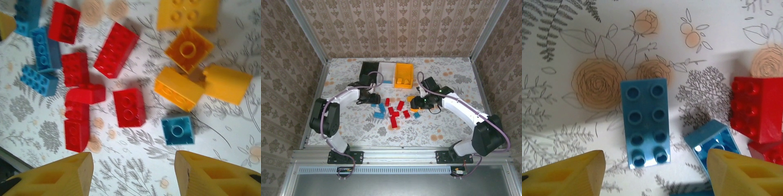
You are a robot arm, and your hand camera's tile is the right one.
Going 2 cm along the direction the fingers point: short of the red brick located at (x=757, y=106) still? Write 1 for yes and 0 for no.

1

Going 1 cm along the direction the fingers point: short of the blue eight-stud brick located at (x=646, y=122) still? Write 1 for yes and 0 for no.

1

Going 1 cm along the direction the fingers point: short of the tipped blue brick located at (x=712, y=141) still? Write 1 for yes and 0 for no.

1

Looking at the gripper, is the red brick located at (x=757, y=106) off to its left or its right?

Right.

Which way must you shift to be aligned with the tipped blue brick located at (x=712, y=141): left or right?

Right.

